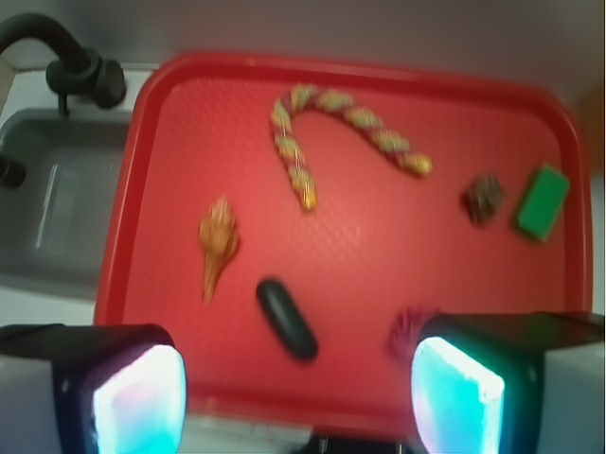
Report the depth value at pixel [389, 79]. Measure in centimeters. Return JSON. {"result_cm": 28.0}
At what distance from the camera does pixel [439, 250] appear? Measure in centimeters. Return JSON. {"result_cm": 26.4}
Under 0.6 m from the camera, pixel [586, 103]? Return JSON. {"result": true}
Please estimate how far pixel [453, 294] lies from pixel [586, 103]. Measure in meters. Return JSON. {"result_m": 0.221}
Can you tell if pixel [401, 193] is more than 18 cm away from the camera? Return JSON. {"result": true}
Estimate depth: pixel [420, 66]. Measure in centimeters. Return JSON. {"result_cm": 27.8}
